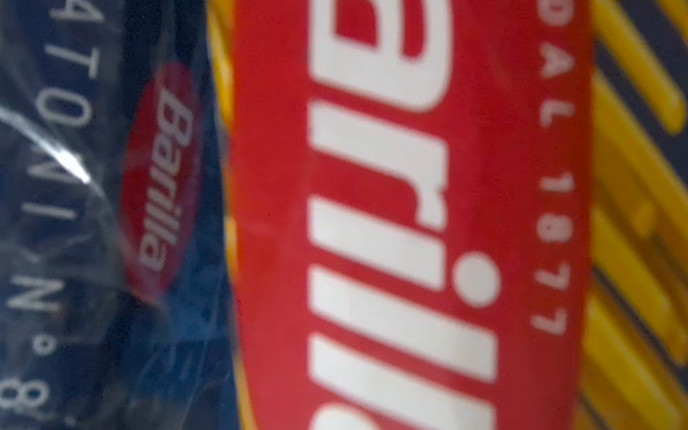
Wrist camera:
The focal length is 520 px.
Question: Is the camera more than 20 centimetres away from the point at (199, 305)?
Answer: No

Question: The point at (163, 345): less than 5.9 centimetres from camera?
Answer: No

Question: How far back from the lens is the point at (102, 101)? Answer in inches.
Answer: ~3.7 inches

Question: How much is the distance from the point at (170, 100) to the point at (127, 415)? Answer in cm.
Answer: ~5.3 centimetres

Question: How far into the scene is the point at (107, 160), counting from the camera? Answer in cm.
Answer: ~9.4 centimetres

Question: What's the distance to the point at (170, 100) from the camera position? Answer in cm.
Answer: ~10.3 centimetres

